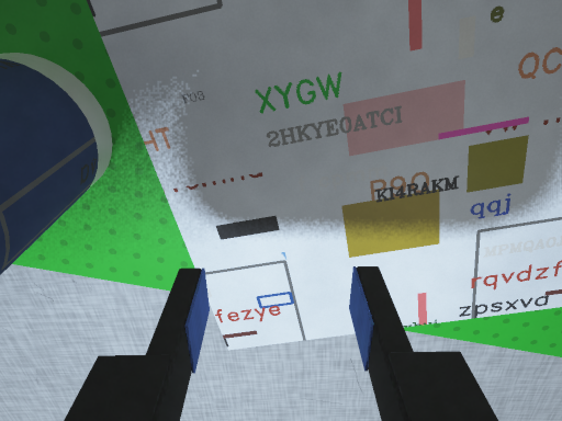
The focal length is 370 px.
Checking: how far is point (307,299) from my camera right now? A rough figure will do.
218mm
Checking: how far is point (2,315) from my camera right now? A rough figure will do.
229mm
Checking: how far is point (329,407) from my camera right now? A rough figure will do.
270mm
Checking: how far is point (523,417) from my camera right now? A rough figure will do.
273mm
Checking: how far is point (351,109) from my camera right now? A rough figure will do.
162mm
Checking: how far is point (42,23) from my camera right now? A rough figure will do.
147mm
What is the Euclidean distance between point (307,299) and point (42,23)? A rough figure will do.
182mm
